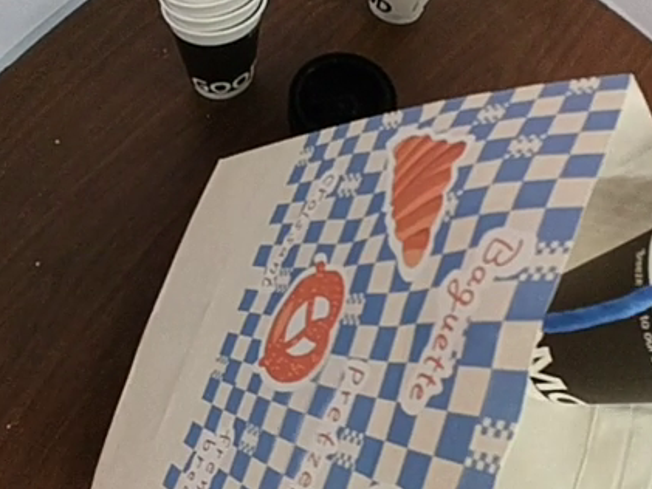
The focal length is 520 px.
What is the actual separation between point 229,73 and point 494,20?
0.324 m

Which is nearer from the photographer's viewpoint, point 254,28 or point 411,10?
point 254,28

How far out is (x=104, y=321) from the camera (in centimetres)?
41.3

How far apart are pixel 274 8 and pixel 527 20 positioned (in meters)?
0.303

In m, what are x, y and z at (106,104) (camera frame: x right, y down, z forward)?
(-0.223, -0.139, 0.482)

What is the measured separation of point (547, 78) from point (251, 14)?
13.49 inches

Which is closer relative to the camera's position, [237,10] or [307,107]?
[237,10]

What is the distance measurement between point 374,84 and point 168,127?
19.9cm

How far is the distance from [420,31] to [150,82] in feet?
0.963

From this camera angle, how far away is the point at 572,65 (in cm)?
54.6

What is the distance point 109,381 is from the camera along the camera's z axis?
39.7 centimetres

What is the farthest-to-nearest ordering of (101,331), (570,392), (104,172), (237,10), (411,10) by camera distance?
(411,10) > (104,172) > (101,331) > (237,10) > (570,392)

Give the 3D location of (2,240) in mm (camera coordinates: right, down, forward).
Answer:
(-305, -5, 428)

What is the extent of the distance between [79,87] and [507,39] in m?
0.475

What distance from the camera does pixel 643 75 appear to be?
21.94 inches

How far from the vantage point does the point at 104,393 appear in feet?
1.290

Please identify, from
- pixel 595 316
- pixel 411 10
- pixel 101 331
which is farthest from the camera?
pixel 411 10

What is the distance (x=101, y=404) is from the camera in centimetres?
39.0

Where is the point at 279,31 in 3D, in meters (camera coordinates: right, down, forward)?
(-0.054, -0.226, 0.525)

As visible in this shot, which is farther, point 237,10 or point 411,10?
point 411,10

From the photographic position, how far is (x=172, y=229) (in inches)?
17.47

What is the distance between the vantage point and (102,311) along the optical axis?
1.364 feet

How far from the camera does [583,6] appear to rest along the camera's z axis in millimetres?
588
